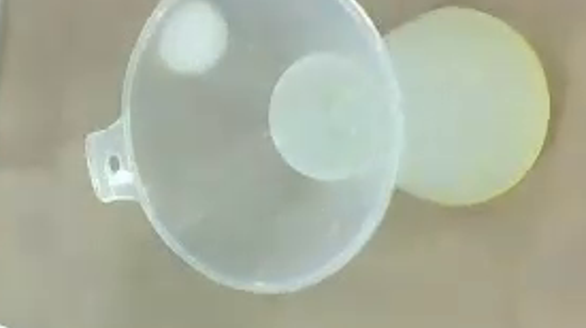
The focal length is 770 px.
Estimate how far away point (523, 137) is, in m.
0.37
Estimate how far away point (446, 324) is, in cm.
43.1
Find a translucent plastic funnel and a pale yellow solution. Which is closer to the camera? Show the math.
Translucent plastic funnel: at (256, 135), depth: about 27.5 cm
Pale yellow solution: at (474, 82), depth: about 36.4 cm
Comparison: 27.5 < 36.4
Closer to the camera: translucent plastic funnel
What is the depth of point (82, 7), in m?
0.54
